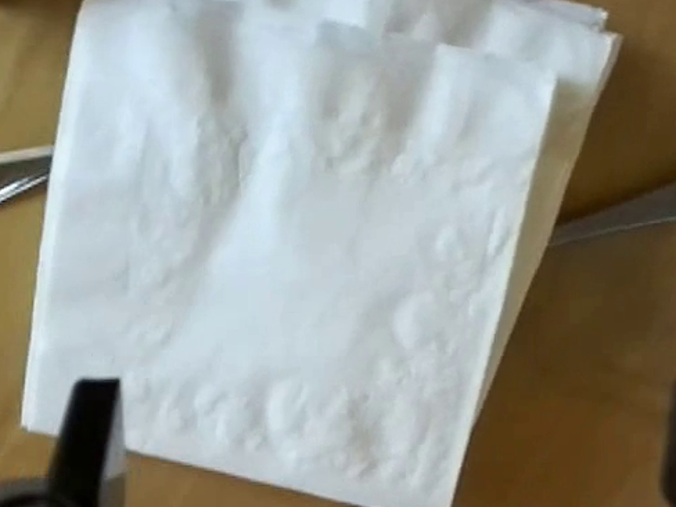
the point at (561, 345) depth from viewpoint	41.5 centimeters
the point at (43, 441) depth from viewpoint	38.4 centimeters
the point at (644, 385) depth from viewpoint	42.2 centimeters
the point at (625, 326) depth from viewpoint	41.8 centimeters
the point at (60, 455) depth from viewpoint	12.7 centimeters
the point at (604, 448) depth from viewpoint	42.3 centimeters
